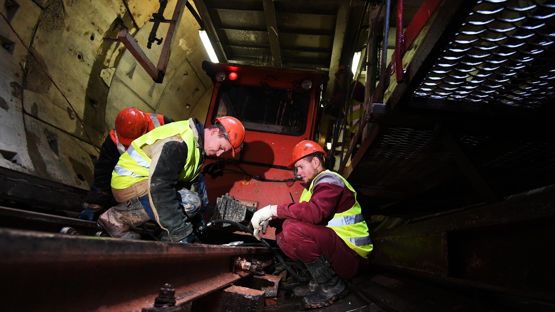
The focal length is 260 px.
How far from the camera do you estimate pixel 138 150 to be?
7.45ft

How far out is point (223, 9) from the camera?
166 inches

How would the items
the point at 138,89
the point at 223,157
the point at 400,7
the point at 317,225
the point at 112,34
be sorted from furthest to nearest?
the point at 138,89
the point at 112,34
the point at 223,157
the point at 317,225
the point at 400,7

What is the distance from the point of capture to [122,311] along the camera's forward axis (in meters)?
0.84

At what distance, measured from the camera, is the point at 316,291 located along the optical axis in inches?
85.1

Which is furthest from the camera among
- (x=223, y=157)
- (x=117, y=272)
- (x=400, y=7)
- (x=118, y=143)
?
(x=223, y=157)

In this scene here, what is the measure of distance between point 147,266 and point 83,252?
391 mm

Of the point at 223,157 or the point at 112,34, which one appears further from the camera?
the point at 112,34

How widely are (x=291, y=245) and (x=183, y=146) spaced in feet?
4.17

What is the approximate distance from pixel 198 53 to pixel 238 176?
3.87 meters

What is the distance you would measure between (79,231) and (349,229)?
8.03 feet

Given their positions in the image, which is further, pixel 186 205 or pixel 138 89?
pixel 138 89

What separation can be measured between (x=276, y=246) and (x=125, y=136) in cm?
226

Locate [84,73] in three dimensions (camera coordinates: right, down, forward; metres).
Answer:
(-2.99, -1.28, 4.06)

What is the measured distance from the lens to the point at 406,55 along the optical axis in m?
4.38

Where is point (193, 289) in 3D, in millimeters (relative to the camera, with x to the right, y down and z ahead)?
(-388, 618, 1212)

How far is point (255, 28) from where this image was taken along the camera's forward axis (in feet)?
14.8

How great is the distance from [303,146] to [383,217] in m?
2.50

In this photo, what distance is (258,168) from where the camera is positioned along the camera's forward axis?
3600 millimetres

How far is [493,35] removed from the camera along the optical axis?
41.7 inches

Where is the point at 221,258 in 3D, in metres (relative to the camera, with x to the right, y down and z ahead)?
(-0.36, 0.65, 1.66)

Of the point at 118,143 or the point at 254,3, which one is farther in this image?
the point at 254,3

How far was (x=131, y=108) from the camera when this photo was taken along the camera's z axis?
9.89ft
